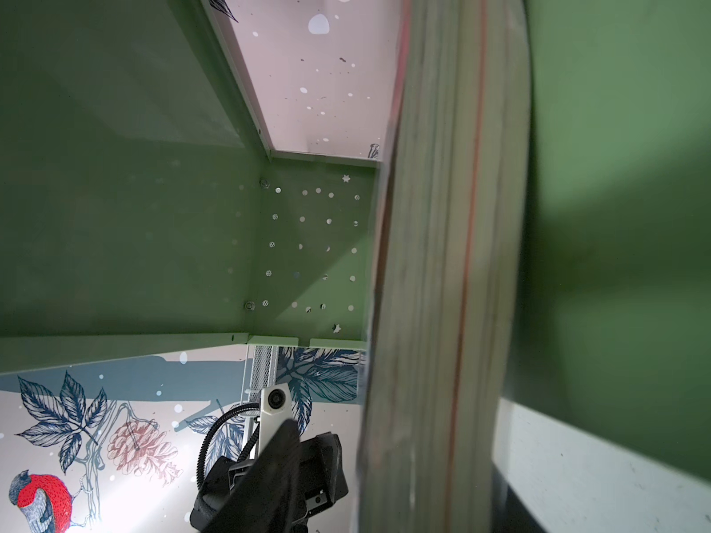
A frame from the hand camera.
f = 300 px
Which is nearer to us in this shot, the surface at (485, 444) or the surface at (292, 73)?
That's the surface at (485, 444).

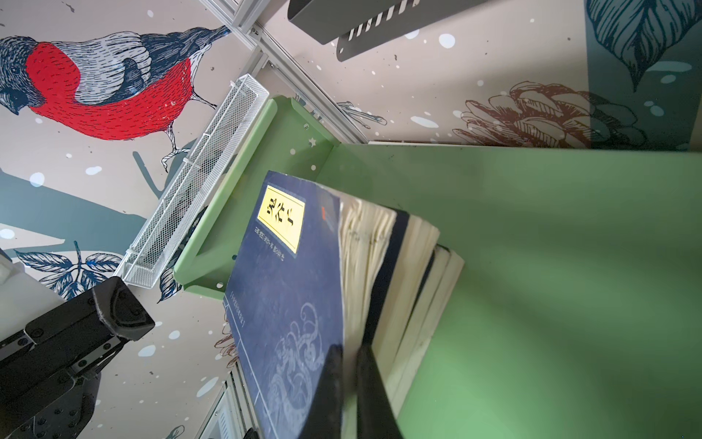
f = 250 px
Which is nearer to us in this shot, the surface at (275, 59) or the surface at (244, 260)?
That's the surface at (244, 260).

